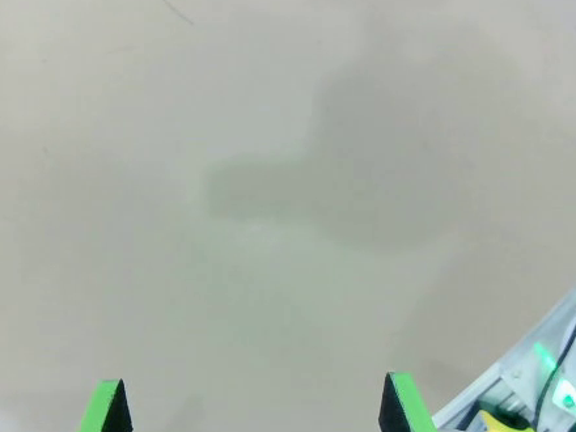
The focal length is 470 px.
**What's the z-distance of pixel (280, 369) from the camera? Report lengths in cm.**
The depth of pixel (280, 369) is 32.0 cm.

**Report the depth value at pixel (280, 199). Report lengths in cm.**
Measured from the camera, pixel (280, 199) is 29.2 cm away.

**Pixel (526, 159) is how far from the camera? Report lengths in cm.**
In camera coordinates, pixel (526, 159) has a depth of 27.8 cm.

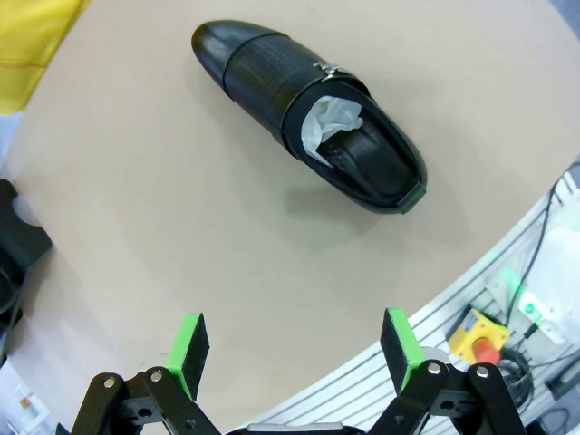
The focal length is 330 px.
**What's the z-distance of pixel (345, 98) from the camera? Report lengths in cm.**
The depth of pixel (345, 98) is 23.4 cm.

**Report the depth value at pixel (454, 121). Report lengths in cm.**
Measured from the camera, pixel (454, 121) is 29.8 cm away.

**Pixel (70, 275) is how far from the camera? Report lengths in cm.**
In camera coordinates, pixel (70, 275) has a depth of 42.6 cm.

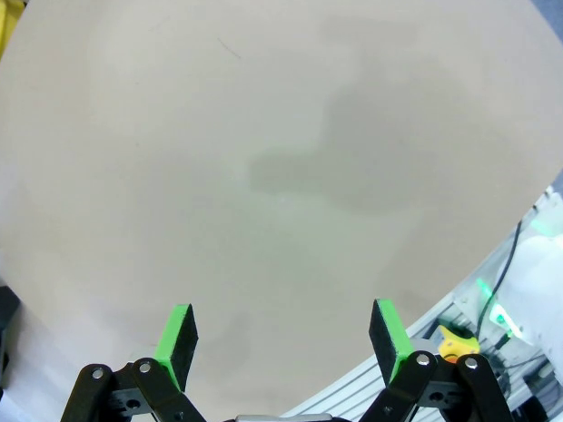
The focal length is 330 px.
**What's the z-distance of pixel (182, 24) from the camera? Report lengths in cm.**
The depth of pixel (182, 24) is 25.7 cm.

**Report the depth value at pixel (547, 281). Report lengths in cm.**
Measured from the camera, pixel (547, 281) is 32.9 cm away.

**Pixel (456, 189) is how far from the camera? Report lengths in cm.**
In camera coordinates, pixel (456, 189) has a depth of 27.5 cm.

